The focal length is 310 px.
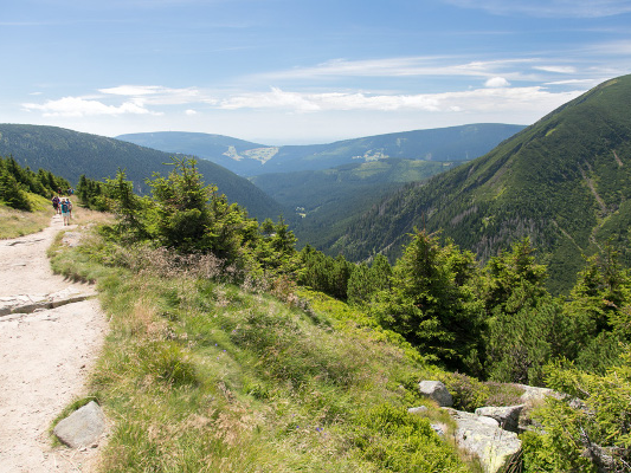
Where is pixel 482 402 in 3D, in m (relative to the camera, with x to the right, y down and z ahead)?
(5.04, 5.03, 9.43)

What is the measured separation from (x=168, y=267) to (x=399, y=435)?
23.8ft

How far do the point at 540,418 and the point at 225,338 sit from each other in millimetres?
7029

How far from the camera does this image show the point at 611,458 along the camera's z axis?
5.31m

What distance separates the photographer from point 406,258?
610 inches

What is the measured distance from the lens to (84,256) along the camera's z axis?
1161cm

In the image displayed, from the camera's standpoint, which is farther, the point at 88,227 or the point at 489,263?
the point at 489,263

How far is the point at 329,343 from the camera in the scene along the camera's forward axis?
27.5ft

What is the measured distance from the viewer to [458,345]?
578 inches

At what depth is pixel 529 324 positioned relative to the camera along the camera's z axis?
49.5ft

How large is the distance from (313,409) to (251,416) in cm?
145

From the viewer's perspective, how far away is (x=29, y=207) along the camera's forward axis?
28729 millimetres

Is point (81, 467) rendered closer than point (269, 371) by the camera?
Yes

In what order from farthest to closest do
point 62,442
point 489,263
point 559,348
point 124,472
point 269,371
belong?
point 489,263 → point 559,348 → point 269,371 → point 62,442 → point 124,472

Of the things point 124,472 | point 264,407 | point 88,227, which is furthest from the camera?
point 88,227

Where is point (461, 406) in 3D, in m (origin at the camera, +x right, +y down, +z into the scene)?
(4.38, 5.11, 9.40)

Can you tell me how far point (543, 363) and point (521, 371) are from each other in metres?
0.94

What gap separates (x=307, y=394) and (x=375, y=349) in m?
5.09

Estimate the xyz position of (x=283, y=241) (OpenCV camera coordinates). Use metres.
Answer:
(-3.16, 0.57, 31.28)

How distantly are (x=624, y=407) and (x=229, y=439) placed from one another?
256 inches

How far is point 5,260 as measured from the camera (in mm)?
12360

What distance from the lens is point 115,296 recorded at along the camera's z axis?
7734 mm

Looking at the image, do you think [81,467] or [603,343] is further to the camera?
[603,343]
